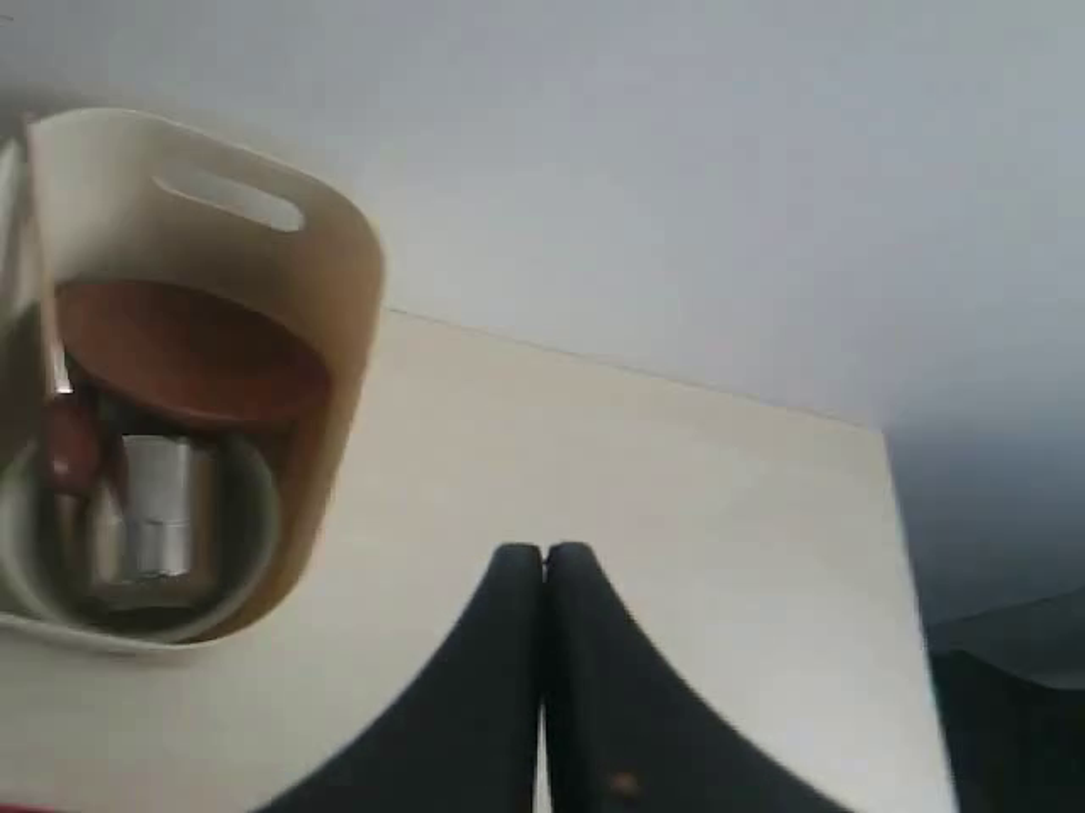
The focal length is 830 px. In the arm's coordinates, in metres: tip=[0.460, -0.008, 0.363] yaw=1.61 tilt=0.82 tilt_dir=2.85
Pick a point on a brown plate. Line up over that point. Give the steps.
Brown plate: at (194, 356)
Where the gripper would land: (280, 697)
Error right in the image ≈ -0.072 m
Error up in the image ≈ 0.171 m
Image right, in the arm's axes = (cos(yaw), sin(yaw)) = (cos(1.61), sin(1.61)) = (-0.039, 0.999)
Image up, in the arm's axes = (-sin(yaw), cos(yaw)) = (-0.999, -0.039)
Move = error right × image right + error up × image up = -0.072 × (-0.039, 0.999) + 0.171 × (-0.999, -0.039) = (-0.168, -0.079) m
Goal = tip + move = (0.460, -0.008) + (-0.168, -0.079) = (0.292, -0.087) m
Distance to move = √((-0.168)² + (-0.079)²) = 0.186 m
Lined up before the move (within 0.02 m)? 0.186 ≥ 0.02, so no
